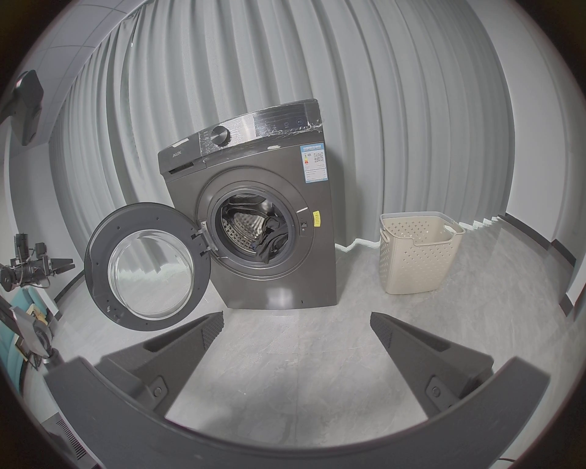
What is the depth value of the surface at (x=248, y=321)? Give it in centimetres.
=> The depth is 74 cm.
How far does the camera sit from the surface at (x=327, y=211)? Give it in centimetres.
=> 50 cm or so.
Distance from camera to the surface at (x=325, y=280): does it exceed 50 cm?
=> Yes.
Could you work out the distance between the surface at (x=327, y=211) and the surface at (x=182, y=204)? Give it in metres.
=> It's about 0.53 m.
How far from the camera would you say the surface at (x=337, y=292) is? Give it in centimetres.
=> It's roughly 81 cm from the lens.
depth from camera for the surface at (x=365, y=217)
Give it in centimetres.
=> That's 110 cm.
